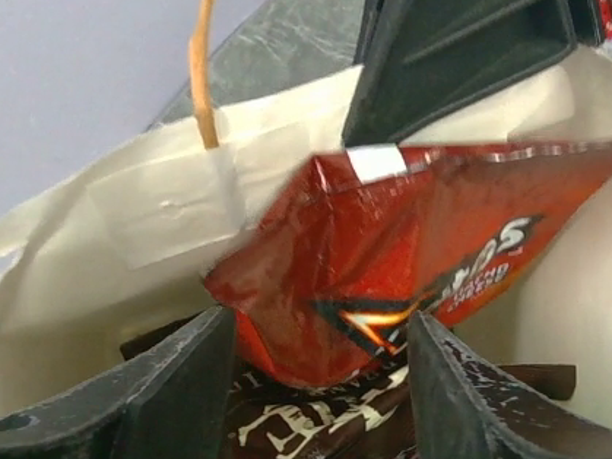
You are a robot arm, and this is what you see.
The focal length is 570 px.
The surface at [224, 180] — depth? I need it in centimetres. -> about 18.5 centimetres
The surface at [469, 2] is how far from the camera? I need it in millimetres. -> about 172 millimetres
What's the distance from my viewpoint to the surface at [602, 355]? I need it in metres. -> about 0.211 metres
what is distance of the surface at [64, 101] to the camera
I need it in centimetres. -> about 54.9 centimetres
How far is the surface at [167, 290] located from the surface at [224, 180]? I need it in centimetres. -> about 4.7 centimetres
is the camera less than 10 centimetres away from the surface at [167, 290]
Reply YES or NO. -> NO
